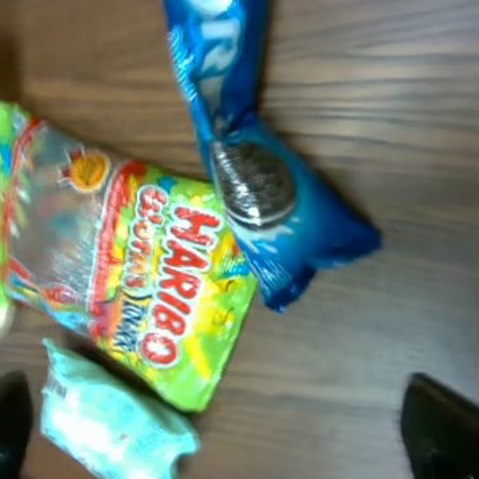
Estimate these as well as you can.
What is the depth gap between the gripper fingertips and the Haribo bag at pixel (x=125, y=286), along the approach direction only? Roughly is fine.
14 centimeters
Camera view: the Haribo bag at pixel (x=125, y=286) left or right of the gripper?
left
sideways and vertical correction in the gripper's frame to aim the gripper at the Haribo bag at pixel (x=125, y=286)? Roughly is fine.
5 centimeters left and 6 centimeters down
